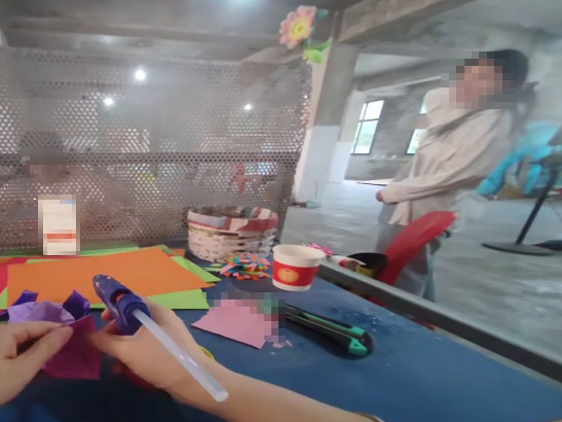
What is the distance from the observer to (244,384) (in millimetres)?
231

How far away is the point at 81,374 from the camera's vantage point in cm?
22.0

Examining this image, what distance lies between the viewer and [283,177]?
2.825 ft

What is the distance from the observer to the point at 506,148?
5.486ft

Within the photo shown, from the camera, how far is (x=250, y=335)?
1.275 ft

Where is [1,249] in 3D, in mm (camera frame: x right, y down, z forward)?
(-539, 96, 506)

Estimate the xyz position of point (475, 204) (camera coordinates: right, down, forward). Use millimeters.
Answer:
(745, -16, 1922)

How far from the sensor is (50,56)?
14.241 feet

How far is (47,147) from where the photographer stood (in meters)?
1.106

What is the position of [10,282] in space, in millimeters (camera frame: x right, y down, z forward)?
(-397, 145, 387)

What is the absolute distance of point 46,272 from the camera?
44.6 cm

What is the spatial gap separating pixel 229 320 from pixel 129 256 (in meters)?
0.277

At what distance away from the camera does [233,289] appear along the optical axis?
51.5cm
